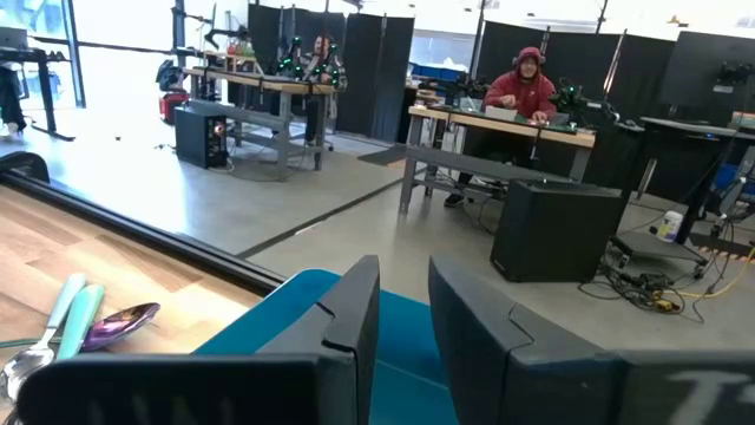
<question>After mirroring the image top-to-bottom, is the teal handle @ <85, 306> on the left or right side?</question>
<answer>left</answer>
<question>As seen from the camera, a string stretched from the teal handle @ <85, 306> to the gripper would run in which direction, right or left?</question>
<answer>right</answer>
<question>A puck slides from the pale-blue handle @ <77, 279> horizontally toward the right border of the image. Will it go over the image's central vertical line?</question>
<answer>yes</answer>
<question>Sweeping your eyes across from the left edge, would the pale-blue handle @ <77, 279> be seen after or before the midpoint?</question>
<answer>before</answer>
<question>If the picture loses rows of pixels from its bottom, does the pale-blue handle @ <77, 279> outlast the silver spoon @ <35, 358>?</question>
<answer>yes</answer>
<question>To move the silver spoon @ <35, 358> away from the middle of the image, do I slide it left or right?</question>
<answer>left</answer>
